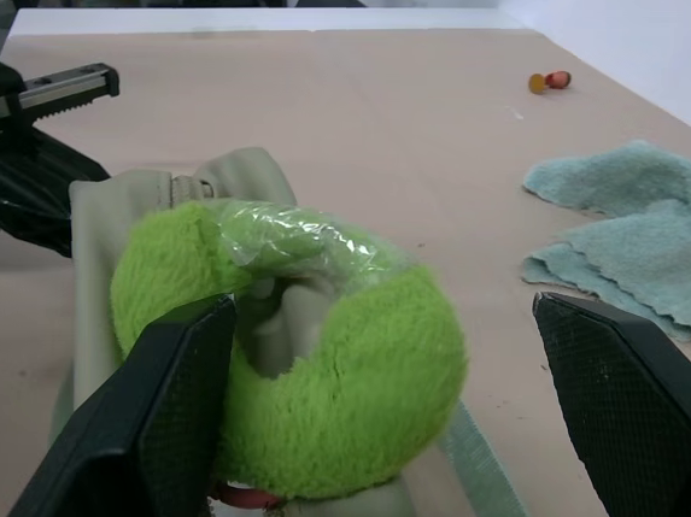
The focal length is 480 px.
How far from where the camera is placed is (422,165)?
17.25 inches

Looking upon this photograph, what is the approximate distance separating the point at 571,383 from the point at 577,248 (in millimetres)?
290

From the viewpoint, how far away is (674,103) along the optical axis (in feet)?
1.873

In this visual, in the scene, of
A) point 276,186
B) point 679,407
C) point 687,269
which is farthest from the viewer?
point 687,269

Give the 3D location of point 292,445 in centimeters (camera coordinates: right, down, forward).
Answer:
(-1.0, 3.4, 8.6)

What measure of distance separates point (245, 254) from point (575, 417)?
0.074 metres

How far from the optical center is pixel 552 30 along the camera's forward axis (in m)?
0.728

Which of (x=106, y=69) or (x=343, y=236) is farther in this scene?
(x=106, y=69)

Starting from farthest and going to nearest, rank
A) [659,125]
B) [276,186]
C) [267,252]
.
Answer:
1. [659,125]
2. [276,186]
3. [267,252]

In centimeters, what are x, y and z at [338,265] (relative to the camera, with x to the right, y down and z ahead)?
(-0.2, 0.2, 10.6)

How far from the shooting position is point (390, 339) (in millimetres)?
86

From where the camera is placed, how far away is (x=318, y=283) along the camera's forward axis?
12.1cm

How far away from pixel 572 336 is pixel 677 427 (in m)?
0.027

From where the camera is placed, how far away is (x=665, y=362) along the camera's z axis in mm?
68

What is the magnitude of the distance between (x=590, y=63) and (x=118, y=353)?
75.5cm

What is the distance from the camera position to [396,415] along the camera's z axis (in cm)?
8.6

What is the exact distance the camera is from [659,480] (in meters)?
0.065

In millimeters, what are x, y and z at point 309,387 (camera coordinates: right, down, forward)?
(-7, 24, 88)

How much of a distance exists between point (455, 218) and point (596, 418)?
31.6 centimetres

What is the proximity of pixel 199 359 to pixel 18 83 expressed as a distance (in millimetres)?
185

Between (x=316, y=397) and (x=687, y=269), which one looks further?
(x=687, y=269)

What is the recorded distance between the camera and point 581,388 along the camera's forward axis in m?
0.084

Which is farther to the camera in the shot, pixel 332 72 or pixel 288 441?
pixel 332 72
